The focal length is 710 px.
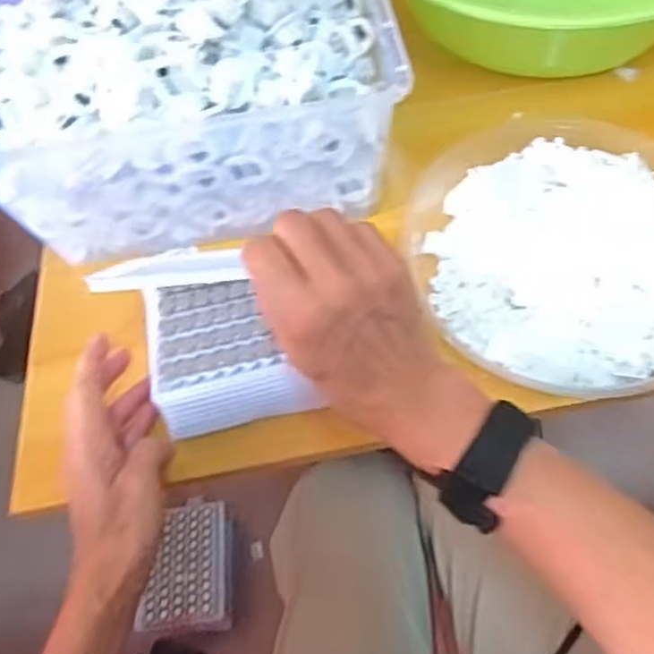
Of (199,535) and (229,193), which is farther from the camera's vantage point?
(199,535)

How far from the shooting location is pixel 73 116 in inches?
18.78

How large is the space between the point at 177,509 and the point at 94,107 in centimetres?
54.9

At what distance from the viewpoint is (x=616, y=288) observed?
461 millimetres

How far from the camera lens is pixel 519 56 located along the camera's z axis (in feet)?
2.225

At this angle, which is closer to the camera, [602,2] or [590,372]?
[590,372]

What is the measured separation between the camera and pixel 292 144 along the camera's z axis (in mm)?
471

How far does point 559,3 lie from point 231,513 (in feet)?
2.350

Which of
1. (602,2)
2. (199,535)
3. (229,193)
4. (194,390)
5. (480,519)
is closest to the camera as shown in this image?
(480,519)

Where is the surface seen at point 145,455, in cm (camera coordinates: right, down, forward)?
(-10.1, 7.0, 42.6)

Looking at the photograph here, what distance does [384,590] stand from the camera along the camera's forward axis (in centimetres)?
50.5

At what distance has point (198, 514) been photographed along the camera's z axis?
89.4 centimetres

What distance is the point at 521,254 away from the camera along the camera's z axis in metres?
0.507

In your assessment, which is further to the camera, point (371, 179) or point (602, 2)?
point (602, 2)

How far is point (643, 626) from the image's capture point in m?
0.297

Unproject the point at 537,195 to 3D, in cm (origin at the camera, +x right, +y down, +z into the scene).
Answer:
(16.3, -10.2, 52.5)

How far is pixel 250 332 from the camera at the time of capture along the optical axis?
460 millimetres

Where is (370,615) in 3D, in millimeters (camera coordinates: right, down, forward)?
(32, 192, 504)

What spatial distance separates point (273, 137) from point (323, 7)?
0.486 feet

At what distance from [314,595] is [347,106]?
33.6 cm

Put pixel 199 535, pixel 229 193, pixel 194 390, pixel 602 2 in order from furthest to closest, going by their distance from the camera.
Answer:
pixel 199 535, pixel 602 2, pixel 229 193, pixel 194 390

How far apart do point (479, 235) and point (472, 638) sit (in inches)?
10.96

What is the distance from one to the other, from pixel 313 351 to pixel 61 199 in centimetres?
25.6
